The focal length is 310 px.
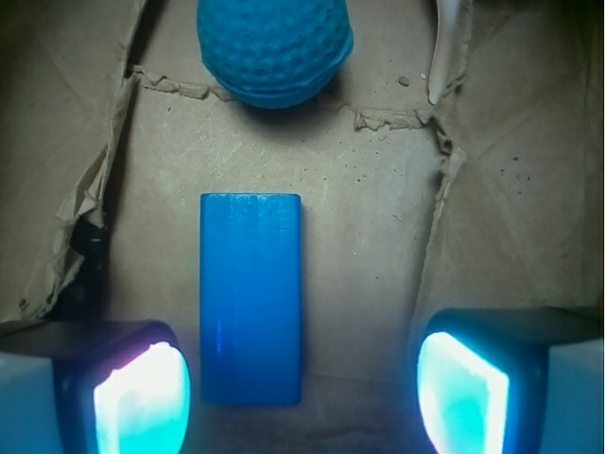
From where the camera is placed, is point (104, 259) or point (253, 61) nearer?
point (253, 61)

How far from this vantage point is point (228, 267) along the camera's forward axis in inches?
3.55

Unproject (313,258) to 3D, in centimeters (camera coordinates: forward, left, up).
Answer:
(10.1, -0.8, -0.9)

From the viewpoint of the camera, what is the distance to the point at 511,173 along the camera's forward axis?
0.097 m

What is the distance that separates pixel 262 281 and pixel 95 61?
0.095 metres

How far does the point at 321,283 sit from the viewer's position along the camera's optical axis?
101 millimetres

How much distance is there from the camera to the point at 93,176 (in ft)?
0.313

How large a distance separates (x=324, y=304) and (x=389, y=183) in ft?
0.145

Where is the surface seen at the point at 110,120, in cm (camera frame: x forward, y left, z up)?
(9.9, 5.8, 3.6)

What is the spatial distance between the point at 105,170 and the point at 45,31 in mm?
65

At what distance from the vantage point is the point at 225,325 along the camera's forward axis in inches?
3.52

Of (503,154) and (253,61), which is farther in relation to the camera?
(503,154)

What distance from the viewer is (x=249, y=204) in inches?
3.56

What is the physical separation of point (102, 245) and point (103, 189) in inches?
0.74

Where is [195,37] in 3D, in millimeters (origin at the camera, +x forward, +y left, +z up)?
(102, 31, 66)

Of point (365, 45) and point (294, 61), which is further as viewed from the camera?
point (365, 45)

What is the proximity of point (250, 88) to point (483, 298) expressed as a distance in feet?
0.306

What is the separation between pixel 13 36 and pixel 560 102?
0.201 meters

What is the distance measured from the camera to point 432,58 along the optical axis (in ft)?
0.325

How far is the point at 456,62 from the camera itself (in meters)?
0.093

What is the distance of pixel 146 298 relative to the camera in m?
0.103
